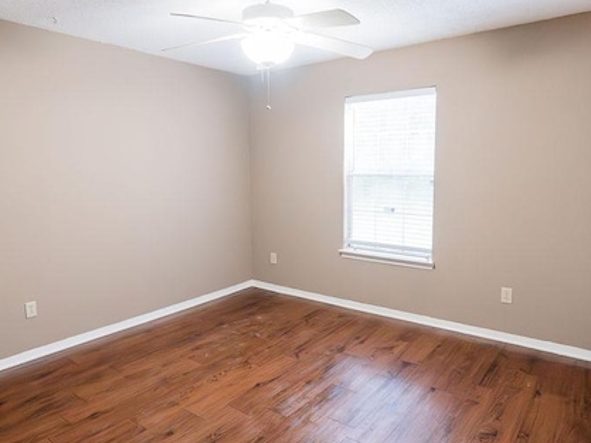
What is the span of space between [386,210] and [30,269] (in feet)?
9.99

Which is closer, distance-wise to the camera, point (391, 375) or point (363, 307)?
point (391, 375)

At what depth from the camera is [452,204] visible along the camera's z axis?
359cm

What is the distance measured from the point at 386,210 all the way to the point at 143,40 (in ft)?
8.49

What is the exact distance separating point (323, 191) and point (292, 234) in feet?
2.08

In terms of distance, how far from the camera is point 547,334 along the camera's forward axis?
3229mm

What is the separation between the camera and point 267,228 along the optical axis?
4.90m

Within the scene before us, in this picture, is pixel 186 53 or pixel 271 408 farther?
pixel 186 53

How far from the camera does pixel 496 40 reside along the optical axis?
3.25 meters

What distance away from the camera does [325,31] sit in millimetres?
3188

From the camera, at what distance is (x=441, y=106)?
3.56 m

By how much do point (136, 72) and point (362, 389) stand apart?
10.5ft

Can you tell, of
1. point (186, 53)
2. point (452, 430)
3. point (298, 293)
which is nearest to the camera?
point (452, 430)

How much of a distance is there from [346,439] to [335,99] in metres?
3.06

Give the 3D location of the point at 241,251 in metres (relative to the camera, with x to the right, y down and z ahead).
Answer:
(-0.63, 0.35, 4.96)

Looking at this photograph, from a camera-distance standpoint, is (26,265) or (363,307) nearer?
(26,265)

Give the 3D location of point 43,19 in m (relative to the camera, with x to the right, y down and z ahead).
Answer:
(-1.75, -1.40, 2.93)

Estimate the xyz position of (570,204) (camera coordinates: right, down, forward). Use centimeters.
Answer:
(199, -12, 305)

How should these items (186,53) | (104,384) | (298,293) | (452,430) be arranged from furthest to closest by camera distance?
1. (298,293)
2. (186,53)
3. (104,384)
4. (452,430)

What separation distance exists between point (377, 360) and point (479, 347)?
86 cm

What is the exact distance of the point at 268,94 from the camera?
4.68 metres

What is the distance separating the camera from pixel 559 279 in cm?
315

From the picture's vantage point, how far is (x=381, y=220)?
4.12m
